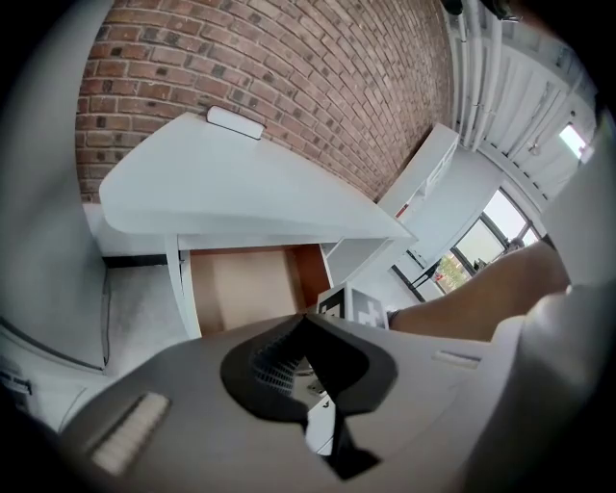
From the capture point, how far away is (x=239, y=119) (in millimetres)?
282

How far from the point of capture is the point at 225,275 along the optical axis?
0.267 m

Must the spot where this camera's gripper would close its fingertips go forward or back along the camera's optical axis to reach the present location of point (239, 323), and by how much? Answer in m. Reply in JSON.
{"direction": "forward", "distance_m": 0.142}

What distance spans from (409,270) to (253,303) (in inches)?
115.43

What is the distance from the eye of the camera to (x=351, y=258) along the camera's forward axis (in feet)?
2.861

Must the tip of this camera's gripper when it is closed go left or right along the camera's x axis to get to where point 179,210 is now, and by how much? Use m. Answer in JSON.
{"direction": "left", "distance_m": 0.061}

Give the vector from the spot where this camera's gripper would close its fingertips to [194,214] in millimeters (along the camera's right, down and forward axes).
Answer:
(-56, -67, -55)

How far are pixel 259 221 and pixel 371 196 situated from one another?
5.516ft

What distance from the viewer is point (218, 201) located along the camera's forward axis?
6.6cm

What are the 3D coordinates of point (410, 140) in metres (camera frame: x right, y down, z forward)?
(1.045, -1.030, 1.060)

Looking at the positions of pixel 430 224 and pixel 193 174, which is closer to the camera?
pixel 193 174

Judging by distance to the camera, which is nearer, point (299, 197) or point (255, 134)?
point (299, 197)

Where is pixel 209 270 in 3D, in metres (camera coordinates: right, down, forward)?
(-0.182, 0.050, 0.247)

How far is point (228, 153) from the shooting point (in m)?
0.134

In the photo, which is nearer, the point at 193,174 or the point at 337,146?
the point at 193,174

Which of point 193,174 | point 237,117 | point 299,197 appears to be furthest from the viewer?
point 237,117

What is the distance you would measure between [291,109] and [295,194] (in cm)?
63.2

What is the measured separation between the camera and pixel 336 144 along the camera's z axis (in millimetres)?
755

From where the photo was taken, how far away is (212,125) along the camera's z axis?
0.788ft

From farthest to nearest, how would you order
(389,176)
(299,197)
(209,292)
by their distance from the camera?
(389,176) > (209,292) > (299,197)

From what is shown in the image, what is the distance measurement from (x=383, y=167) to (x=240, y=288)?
4.937 ft

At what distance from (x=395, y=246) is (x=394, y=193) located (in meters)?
0.579

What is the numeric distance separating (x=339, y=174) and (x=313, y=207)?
3.197ft

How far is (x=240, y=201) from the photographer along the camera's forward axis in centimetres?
7.7

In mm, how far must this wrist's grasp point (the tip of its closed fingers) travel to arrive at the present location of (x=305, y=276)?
283

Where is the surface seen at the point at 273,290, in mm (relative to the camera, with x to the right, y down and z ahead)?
(-73, 111, 335)

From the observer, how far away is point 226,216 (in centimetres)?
6.4
